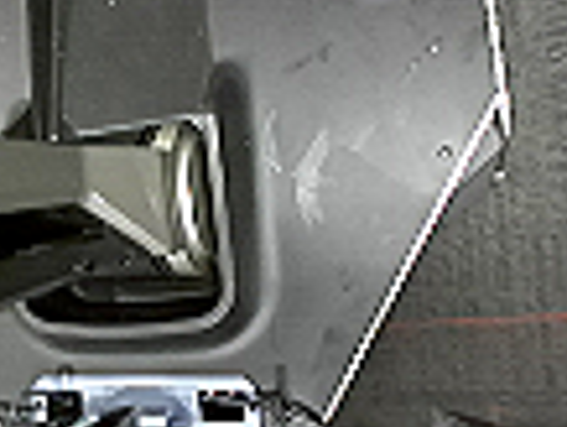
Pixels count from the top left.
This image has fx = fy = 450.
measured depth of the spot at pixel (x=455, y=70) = 0.393 m
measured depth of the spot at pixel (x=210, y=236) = 0.378 m
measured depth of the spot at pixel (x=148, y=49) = 0.463 m
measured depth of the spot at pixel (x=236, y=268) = 0.414 m
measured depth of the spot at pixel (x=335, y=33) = 0.406 m
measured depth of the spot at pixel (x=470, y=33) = 0.392 m
